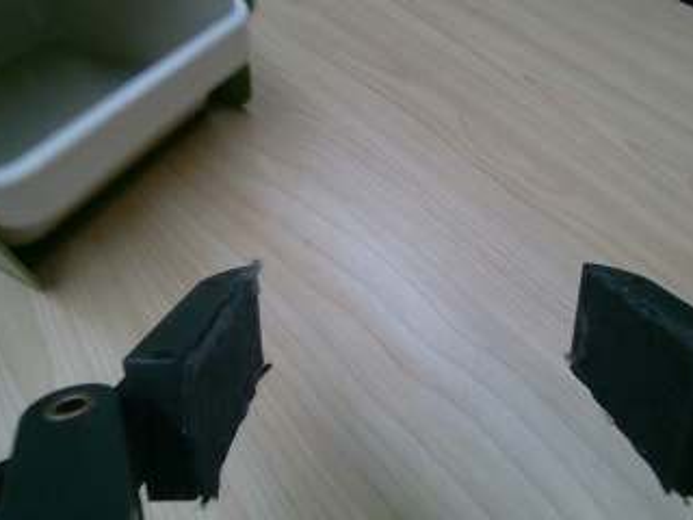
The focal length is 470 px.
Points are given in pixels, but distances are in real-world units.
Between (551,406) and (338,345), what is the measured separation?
0.083m

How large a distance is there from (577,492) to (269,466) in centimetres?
10.4

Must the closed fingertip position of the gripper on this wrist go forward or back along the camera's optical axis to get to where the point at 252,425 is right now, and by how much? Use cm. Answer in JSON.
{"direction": "forward", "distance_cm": 5.5}

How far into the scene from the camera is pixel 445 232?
0.217 m

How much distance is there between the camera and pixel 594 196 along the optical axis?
0.231 m

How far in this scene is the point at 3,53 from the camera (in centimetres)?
26.7

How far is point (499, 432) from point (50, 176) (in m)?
0.177

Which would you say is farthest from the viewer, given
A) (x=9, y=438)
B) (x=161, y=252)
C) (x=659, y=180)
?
(x=659, y=180)

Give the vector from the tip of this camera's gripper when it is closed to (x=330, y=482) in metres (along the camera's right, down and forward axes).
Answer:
(-0.021, 0.067, 0.044)

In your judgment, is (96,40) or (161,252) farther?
(96,40)

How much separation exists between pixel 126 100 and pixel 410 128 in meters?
0.144

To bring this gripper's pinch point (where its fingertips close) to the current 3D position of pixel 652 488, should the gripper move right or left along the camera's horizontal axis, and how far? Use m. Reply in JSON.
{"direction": "right", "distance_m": 0.088}

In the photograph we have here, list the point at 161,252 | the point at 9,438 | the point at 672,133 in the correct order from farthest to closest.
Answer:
the point at 672,133
the point at 161,252
the point at 9,438

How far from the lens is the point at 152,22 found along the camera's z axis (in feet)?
0.816

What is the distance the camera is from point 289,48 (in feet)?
0.999

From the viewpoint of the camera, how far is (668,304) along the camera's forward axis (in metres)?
0.075

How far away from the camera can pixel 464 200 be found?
229mm

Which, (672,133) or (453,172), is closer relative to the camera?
(453,172)

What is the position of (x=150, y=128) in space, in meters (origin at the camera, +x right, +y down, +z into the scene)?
(-0.076, -0.051, 0.189)

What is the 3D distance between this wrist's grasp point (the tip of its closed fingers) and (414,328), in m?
0.081

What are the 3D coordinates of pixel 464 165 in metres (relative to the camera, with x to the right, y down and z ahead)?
(0.062, -0.049, 0.242)

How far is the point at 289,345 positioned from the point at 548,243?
12.7 centimetres

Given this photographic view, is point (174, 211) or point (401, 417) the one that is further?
point (174, 211)

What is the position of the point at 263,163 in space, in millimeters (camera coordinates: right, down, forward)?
(-42, -49, 243)

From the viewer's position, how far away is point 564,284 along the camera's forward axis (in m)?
0.200

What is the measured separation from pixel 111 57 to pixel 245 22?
4.74 inches

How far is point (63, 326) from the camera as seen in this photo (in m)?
0.190
